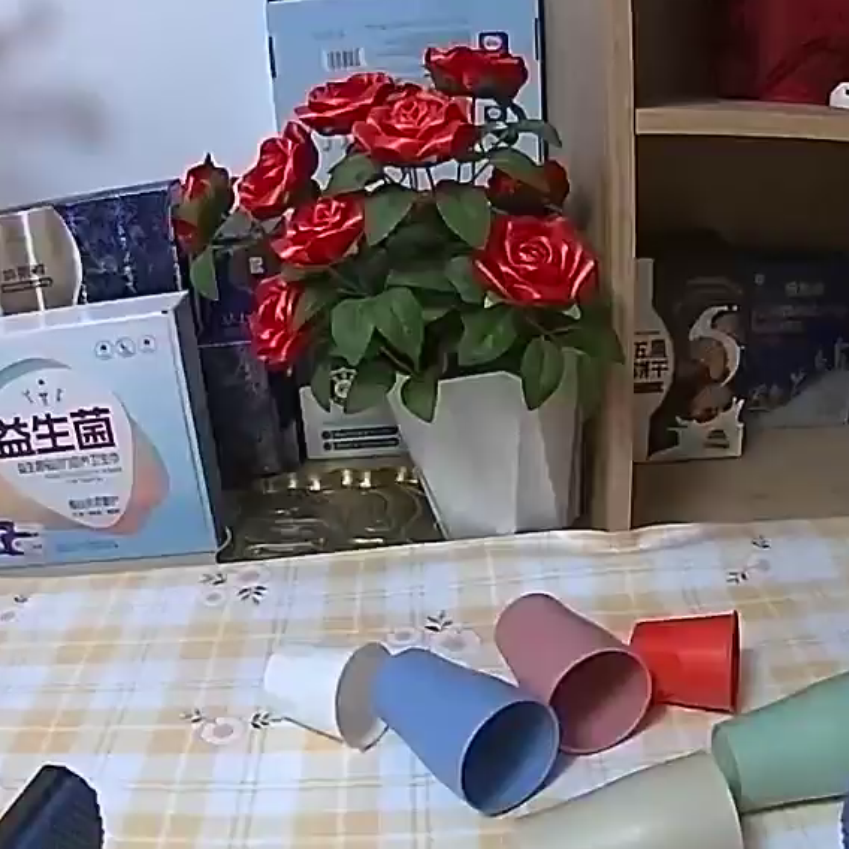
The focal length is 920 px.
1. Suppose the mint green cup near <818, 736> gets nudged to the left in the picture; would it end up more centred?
Yes.
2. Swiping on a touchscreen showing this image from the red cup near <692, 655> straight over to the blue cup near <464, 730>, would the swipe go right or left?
Left.
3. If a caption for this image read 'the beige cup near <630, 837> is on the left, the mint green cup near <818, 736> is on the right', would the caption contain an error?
No.
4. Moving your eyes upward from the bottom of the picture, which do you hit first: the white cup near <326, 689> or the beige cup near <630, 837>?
The beige cup.
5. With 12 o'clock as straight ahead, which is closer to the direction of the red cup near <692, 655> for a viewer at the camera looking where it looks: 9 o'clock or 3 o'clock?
3 o'clock.
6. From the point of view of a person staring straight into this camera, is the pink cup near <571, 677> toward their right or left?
Left.
